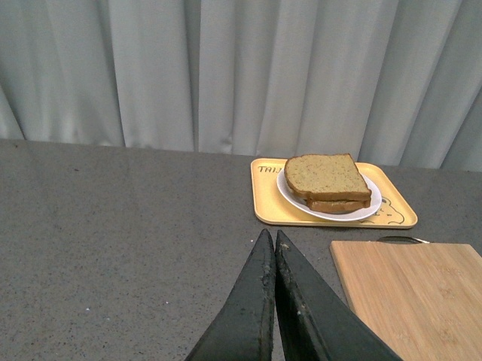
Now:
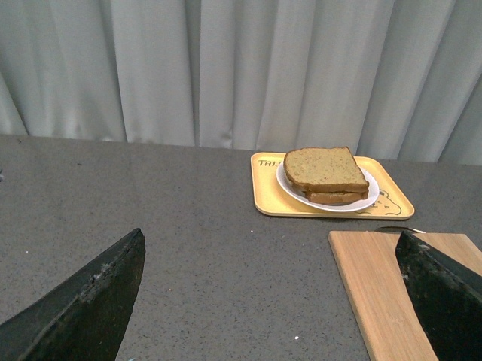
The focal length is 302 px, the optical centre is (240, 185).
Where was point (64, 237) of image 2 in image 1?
[59, 246]
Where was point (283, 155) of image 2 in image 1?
[284, 161]
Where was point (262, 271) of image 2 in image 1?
hidden
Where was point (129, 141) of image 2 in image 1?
[128, 145]
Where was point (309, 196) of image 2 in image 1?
[310, 205]
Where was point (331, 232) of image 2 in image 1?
[333, 242]
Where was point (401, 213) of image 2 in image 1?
[403, 222]
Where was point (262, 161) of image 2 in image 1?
[262, 167]
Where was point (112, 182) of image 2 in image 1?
[109, 188]
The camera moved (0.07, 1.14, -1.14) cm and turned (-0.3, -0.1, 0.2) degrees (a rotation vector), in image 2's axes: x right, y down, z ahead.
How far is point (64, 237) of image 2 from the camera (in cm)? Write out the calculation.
Match in image 1: (59, 246)
Lens distortion: small
Without the rotation = (59, 246) rotated by (0.3, 0.1, -0.2) degrees = (60, 245)
Disparity in y = 245 - 237 = 8 px, too small to triangulate
Depth by eye ~ 47.0 cm
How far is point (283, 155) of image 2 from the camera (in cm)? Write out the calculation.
Match in image 1: (284, 161)
Lens distortion: small
Without the rotation = (284, 161) rotated by (0.3, 0.1, -0.2) degrees = (284, 159)
Disparity in y = 159 - 155 = 4 px, too small to triangulate
Depth by eye ~ 72.8 cm
